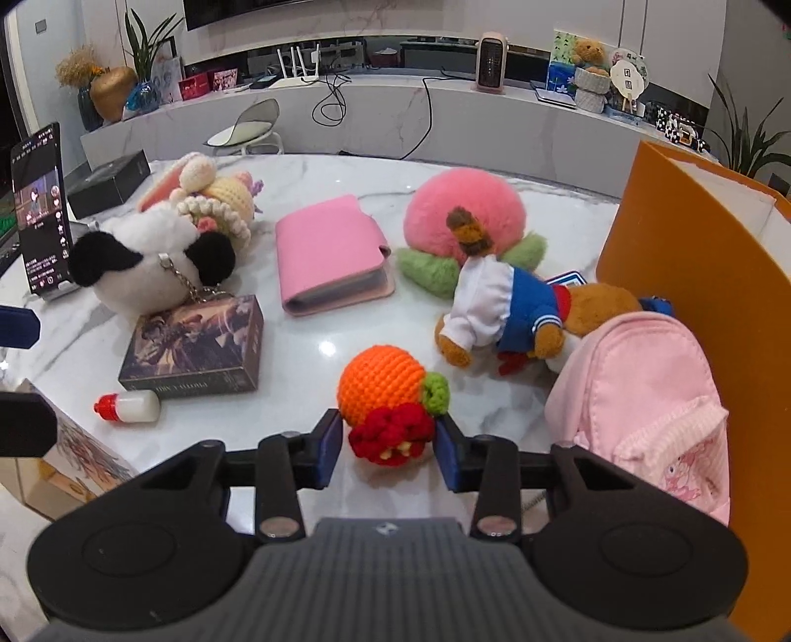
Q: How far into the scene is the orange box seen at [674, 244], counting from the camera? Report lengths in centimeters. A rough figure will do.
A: About 16 cm from the camera.
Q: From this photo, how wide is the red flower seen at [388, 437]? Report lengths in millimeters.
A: About 30 mm, judging by the image.
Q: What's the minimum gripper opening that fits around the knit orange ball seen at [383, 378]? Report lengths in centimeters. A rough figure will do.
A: Something like 3 cm.
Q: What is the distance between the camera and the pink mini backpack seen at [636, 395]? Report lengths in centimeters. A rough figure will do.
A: Looks like 12 cm.
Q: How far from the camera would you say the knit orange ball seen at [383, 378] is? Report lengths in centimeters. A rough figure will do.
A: About 13 cm.
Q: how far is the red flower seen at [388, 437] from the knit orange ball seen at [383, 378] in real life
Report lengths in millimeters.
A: Just about 22 mm.
